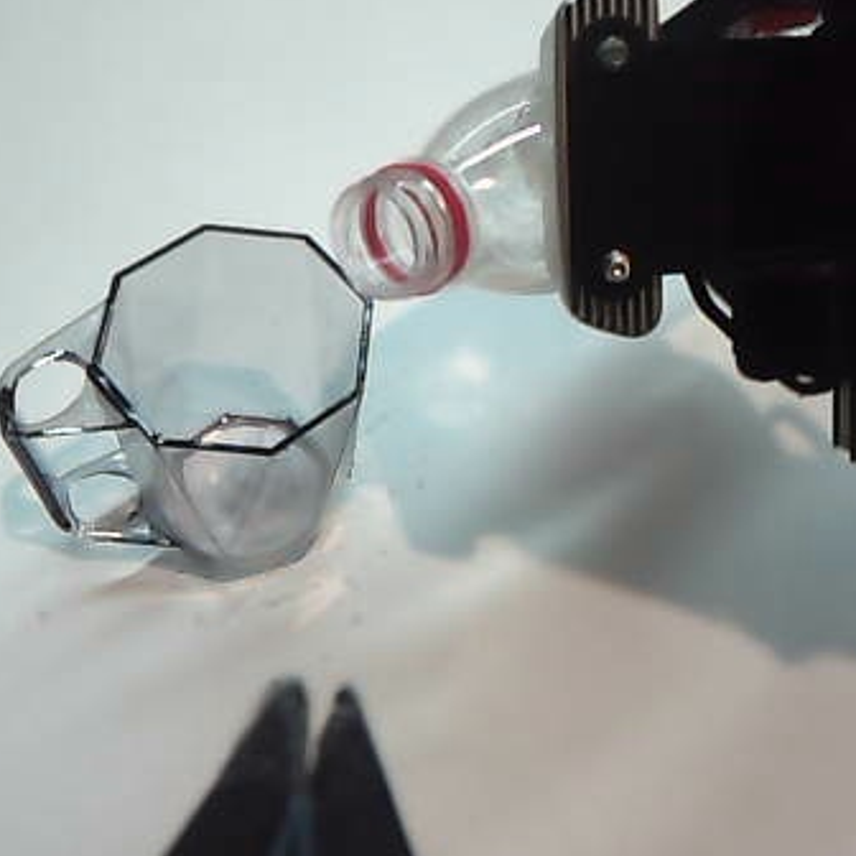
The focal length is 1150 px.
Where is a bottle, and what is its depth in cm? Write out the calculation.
Location: (462, 212)
Edges: (345, 190), (554, 182)
Size in pixels = √((554 − 345)² + (190 − 182)²) = 209 px
Physical size ≈ 5.0 cm
Distance = focal length × physical size / size in pixels = 1150 × 5.0 / 209 = 27.5 cm
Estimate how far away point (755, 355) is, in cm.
31.1
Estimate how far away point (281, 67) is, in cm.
54.4
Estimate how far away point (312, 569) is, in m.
0.399
